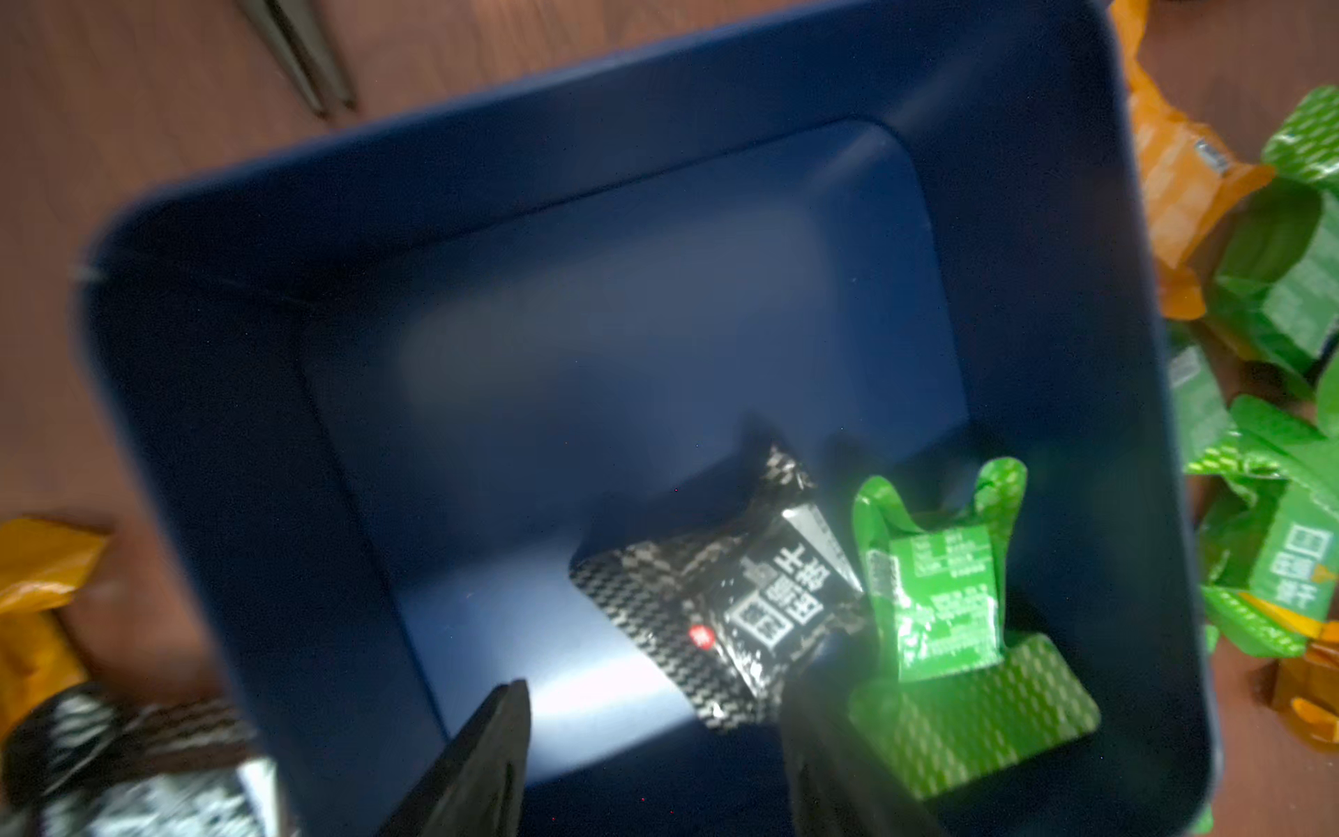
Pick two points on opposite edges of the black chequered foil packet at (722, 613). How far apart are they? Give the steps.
Physical size ≈ 6.0 cm
Opposite edges: (651, 657), (838, 544)
Apparent size = √((838 − 651)² + (657 − 544)²) = 218 px
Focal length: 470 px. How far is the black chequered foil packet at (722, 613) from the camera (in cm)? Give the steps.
Distance = focal length × physical size / apparent size = 470 × 6.0 / 218 = 12.9 cm
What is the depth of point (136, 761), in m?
0.120
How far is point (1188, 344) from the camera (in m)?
0.146
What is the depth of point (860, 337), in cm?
14.7
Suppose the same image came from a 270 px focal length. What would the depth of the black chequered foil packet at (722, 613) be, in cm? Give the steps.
Distance = focal length × physical size / apparent size = 270 × 6.0 / 218 = 7.4 cm
